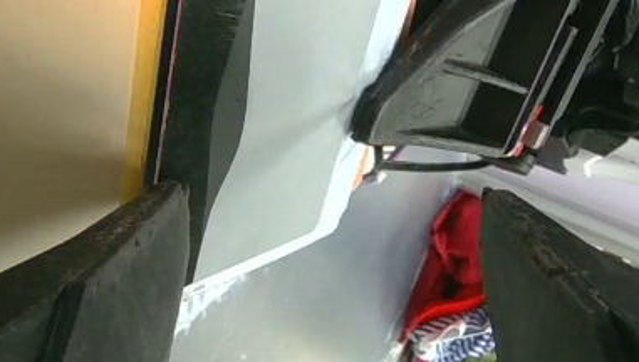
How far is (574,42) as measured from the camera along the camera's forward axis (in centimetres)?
23.8

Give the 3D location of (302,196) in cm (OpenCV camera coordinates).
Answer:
(-0.4, 0.4, 18.8)

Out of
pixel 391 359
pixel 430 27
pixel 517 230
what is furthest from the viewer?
pixel 391 359

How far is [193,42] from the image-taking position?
0.138 metres

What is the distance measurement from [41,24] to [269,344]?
46.9cm

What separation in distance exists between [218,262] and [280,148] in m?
0.031

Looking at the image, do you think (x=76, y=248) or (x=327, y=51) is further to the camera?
(x=327, y=51)

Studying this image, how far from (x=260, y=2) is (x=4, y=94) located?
48 mm

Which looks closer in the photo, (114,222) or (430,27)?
(114,222)

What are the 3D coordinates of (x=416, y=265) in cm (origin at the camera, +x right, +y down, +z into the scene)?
(12.2, 10.3, 91.7)

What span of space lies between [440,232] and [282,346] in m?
0.369

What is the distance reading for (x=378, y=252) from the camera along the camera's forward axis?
733 millimetres

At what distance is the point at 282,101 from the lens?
162mm

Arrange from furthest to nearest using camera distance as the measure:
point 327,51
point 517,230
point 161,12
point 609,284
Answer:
point 327,51
point 161,12
point 517,230
point 609,284

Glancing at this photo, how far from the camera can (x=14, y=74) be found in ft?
0.389

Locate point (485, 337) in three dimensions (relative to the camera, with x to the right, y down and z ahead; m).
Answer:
(0.211, 0.196, 0.938)

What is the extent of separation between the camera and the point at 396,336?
969mm

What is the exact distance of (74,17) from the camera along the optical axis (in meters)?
0.120

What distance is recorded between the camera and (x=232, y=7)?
13.8cm

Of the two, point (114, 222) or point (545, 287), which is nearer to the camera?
point (545, 287)

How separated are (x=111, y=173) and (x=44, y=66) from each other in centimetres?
3.0

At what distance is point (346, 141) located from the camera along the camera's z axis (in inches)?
7.38

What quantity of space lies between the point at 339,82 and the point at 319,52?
0.043ft
